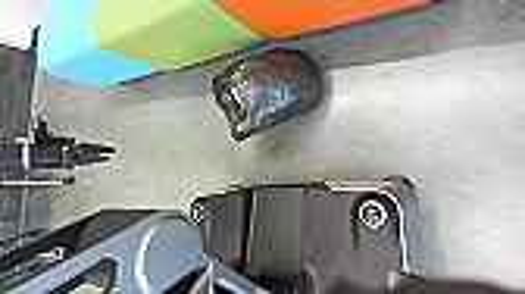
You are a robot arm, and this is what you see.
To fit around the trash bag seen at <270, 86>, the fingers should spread 21.8 cm.
